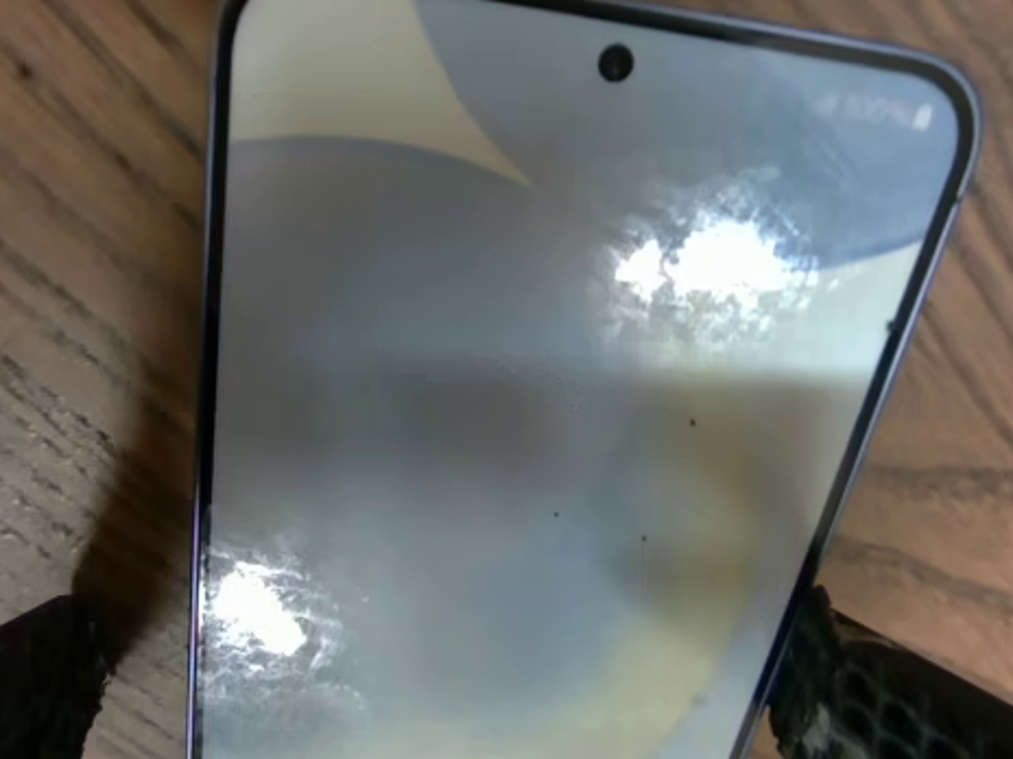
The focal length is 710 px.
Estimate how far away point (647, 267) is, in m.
0.082
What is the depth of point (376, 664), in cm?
10.0
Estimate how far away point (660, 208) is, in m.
0.080
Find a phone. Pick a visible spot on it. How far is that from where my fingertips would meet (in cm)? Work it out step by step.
Where the fingertips would meet: at (440, 638), depth ~ 9.5 cm
Phone: at (584, 208), depth ~ 7.9 cm
Forward = object depth - fingertip depth = 7.9 - 9.5 = -1.6 cm
Right of the fingertips ~ 1.6 cm
Down from the fingertips ~ -5.4 cm
Straight-line distance = sqrt(forward**2 + right**2 + down**2) = sqrt((-1.6)**2 + 1.6**2 + (-5.4)**2) = 5.9 cm
